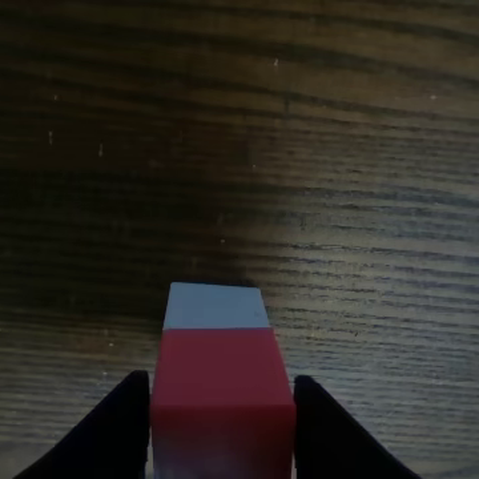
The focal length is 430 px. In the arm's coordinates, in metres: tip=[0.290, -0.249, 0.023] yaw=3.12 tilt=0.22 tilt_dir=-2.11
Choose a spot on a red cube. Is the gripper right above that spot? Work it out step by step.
Red cube: at (214, 366)
Spot straight below the gripper: (216, 400)
Gap right in the image ≈ 0.000 m
Gap up in the image ≈ 0.012 m
Image right, in the arm's axes = (cos(yaw), sin(yaw)) = (cos(3.12), sin(3.12)) = (-1.000, 0.022)
Image up, in the arm's axes = (-sin(yaw), cos(yaw)) = (-0.022, -1.000)
Move = gap right × image right + gap up × image up = 0.000 × (-1.000, 0.022) + 0.012 × (-0.022, -1.000) = (0.000, -0.012) m
New position = tip + move = (0.290, -0.249) + (0.000, -0.012) = (0.290, -0.261) m
Distance to move = √(0.000² + (-0.012)²) = 0.012 m
Lined up (within 0.02 m)? 0.012 < 0.02, so yes
